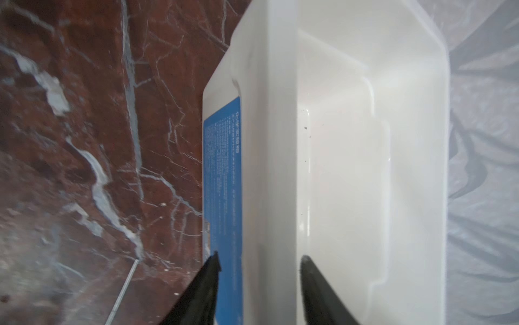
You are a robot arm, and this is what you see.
**Straight-line distance, gripper fingertips to the thin metal rod? In inches, please. A rough figure will do. Answer in JSON.**
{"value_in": 6}

